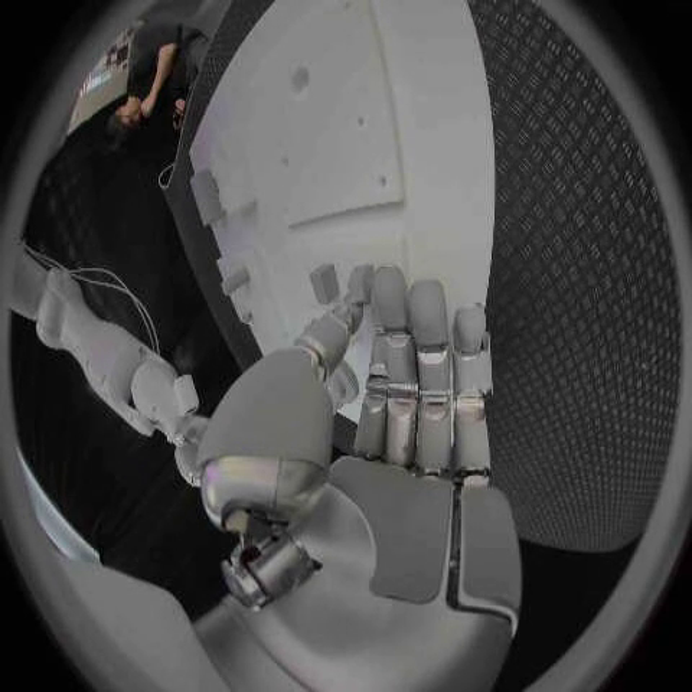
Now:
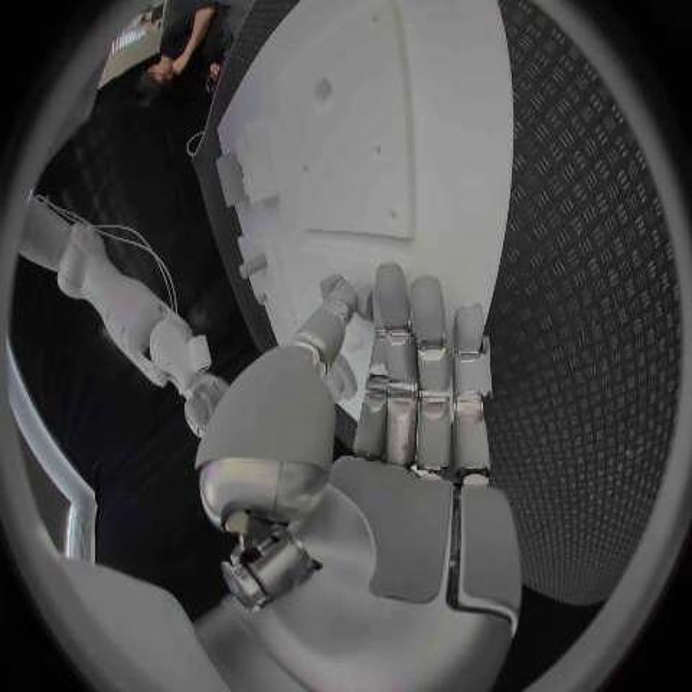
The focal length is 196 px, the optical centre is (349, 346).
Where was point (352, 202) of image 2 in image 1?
[337, 181]
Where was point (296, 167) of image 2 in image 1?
[274, 165]
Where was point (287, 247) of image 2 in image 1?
[269, 253]
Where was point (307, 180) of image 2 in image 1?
[287, 173]
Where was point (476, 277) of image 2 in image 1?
[472, 226]
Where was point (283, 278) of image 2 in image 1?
[267, 289]
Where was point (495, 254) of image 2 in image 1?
[487, 198]
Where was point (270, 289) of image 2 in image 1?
[254, 304]
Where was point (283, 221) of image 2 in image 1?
[263, 226]
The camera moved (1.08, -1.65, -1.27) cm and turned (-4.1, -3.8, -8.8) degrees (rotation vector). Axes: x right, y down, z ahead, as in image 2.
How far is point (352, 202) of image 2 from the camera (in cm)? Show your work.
In image 1: (337, 181)
Lens distortion: too large to triangulate
Estimated depth ~ 11.4 cm
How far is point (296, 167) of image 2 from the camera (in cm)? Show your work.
In image 1: (274, 165)
Lens distortion: too large to triangulate
Estimated depth ~ 13.8 cm
